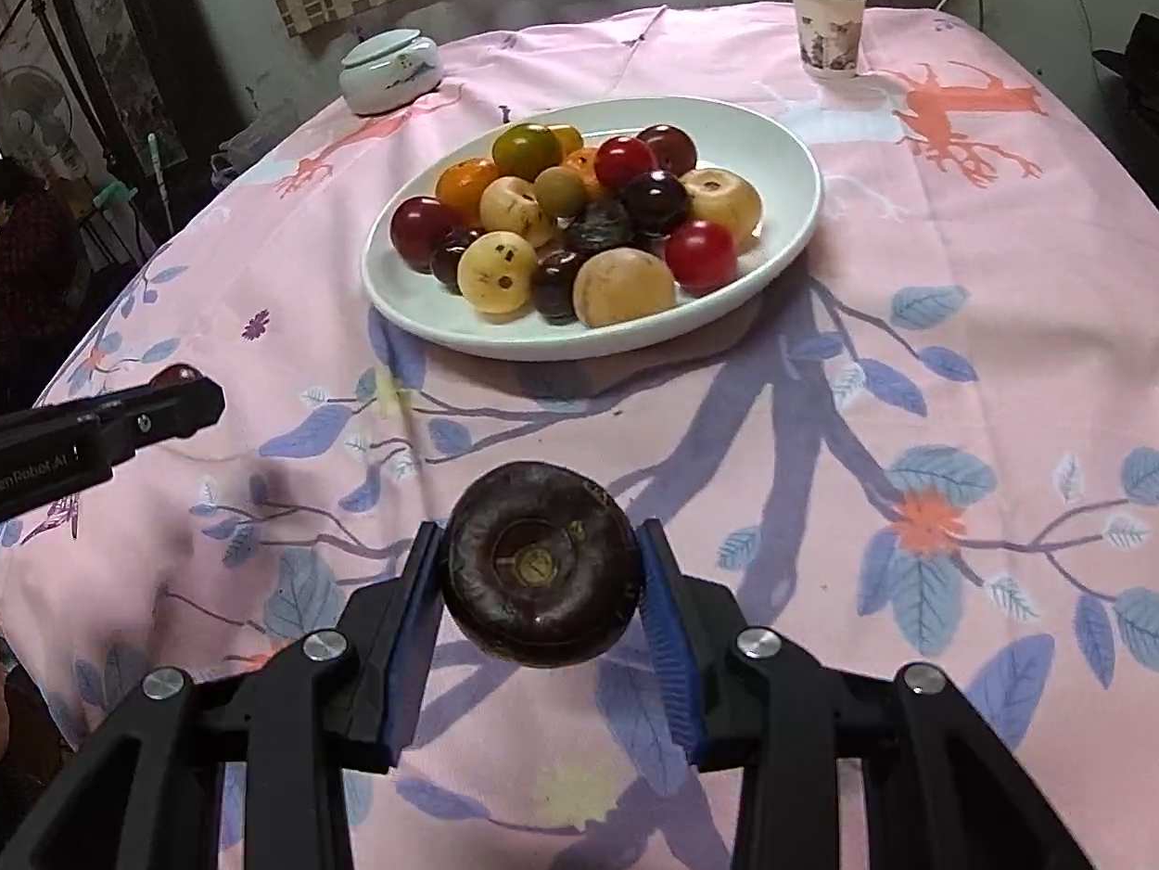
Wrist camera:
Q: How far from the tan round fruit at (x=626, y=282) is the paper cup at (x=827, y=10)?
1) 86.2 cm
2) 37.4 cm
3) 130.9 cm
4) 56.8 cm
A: 2)
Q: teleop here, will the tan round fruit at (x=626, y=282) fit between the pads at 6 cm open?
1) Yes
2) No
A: 1)
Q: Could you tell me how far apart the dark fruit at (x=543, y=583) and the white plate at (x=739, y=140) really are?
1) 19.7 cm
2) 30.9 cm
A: 2)
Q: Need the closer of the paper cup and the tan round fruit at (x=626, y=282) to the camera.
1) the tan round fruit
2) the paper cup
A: 1)
